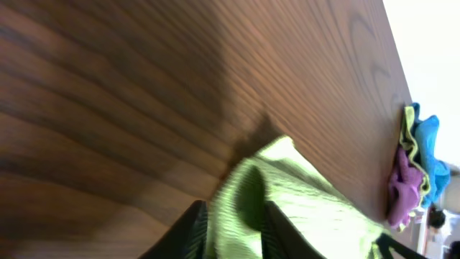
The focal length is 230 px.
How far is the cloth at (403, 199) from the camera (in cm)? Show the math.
Real span: about 13.2 cm
Edges: (400, 225), (408, 160)
Span in pixels = sqrt((408 - 400)^2 + (225 - 160)^2) = 65 px
Depth = focal length * real span / span in pixels = 230 * 13.2 / 65 = 46.7 cm
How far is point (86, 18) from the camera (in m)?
0.086
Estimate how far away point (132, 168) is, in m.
0.104
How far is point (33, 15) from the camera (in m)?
0.076
